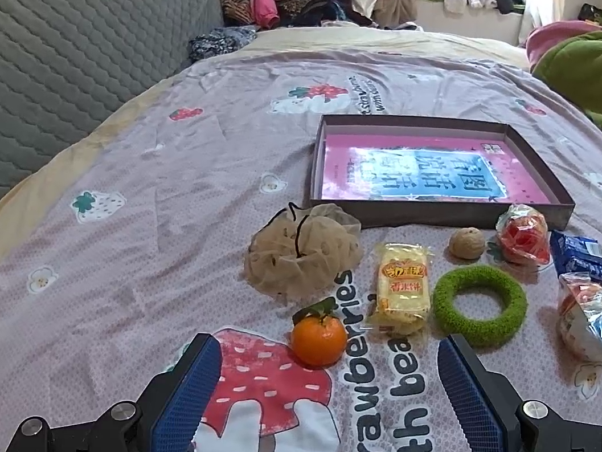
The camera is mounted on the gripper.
Input: Scanning sideways across the image, starting from which edge, left or right, would the blue snack pack at pixel (x=573, y=252) turn up later?
Output: Left
Input: Suppose the blue snack pack at pixel (x=573, y=252) gets nudged to the left in the picture; would it end up more centred?
Output: Yes
Input: To spot the yellow snack pack at pixel (x=402, y=288) near the beginning of an edge-to-edge sweep of the photo, should the sweep begin at the right or left edge?
Output: Right
Input: To centre the yellow snack pack at pixel (x=402, y=288), which direction would be productive to pan, right or left?
Output: Right
